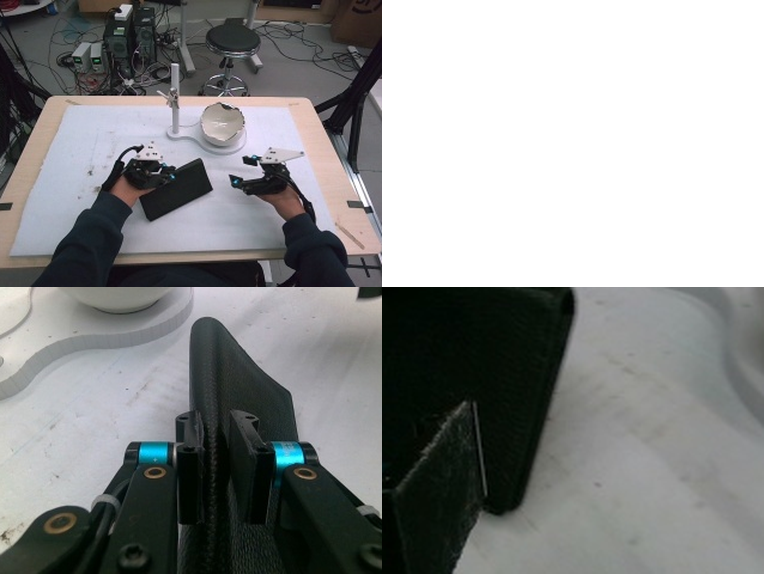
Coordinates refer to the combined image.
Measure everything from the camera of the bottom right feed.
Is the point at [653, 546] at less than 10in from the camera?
Yes.
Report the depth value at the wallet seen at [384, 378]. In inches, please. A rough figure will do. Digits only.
8
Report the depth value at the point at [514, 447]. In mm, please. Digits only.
179
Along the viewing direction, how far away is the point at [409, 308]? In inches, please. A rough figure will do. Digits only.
8
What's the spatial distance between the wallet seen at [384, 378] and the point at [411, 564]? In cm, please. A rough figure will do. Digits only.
14
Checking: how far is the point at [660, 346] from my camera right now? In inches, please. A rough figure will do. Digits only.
10
